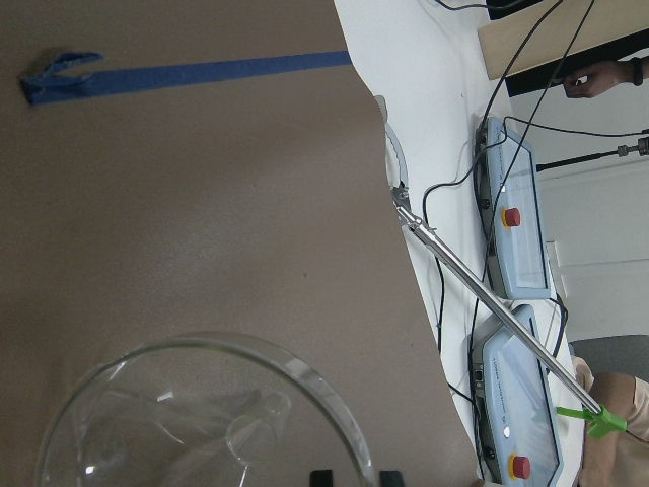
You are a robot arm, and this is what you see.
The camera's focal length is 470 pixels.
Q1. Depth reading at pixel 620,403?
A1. Around 108.4 centimetres.

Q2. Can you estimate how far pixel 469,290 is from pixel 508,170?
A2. Around 20.7 centimetres.

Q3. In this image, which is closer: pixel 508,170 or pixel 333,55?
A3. Pixel 333,55.

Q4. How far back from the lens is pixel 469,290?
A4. Around 67.7 centimetres.

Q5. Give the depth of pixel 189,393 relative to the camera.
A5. Around 21.2 centimetres.

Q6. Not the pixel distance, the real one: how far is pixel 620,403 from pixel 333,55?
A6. Around 113.3 centimetres.

